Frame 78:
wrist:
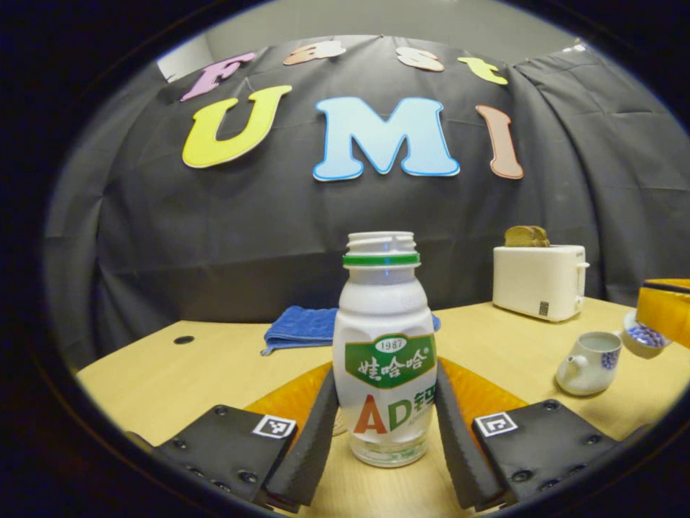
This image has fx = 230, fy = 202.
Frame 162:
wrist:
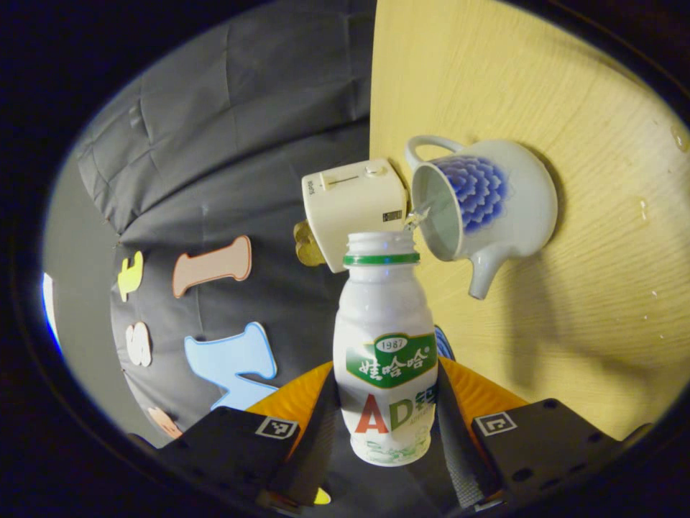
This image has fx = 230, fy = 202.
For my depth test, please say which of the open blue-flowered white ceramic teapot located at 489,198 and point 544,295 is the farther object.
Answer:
point 544,295
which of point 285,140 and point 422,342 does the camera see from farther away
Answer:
point 285,140
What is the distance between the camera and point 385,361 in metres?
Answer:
0.10 metres
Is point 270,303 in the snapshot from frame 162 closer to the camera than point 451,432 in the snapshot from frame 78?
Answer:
no
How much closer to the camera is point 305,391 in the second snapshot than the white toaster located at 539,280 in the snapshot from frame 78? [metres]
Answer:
0.25 metres
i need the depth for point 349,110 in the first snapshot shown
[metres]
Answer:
0.53 metres
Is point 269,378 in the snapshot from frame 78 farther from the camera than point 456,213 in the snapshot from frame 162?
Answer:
yes
